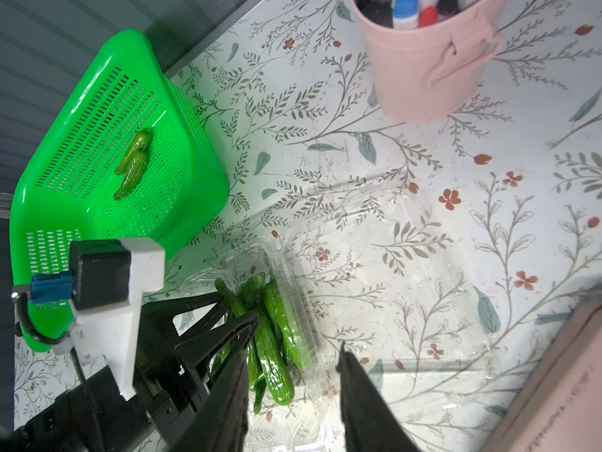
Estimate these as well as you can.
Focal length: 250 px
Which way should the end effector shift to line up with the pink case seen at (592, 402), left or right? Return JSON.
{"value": "right"}
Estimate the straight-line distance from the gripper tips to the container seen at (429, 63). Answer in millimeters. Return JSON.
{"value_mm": 189}
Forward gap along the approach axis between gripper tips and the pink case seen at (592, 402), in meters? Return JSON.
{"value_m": 0.032}
